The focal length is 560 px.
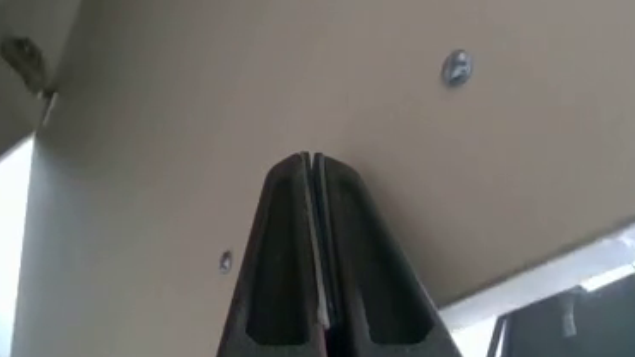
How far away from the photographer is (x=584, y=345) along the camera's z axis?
428 millimetres

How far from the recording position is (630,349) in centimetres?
41.7

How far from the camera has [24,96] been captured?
23.58 inches

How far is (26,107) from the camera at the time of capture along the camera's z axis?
0.608 m

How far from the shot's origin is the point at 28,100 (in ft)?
1.968

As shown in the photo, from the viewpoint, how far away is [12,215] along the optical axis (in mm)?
695

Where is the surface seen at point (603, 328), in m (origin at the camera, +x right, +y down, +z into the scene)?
(0.212, 0.112, 0.427)

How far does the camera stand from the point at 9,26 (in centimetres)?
54.8

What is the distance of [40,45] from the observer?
0.552 meters

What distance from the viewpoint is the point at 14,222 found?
696 mm
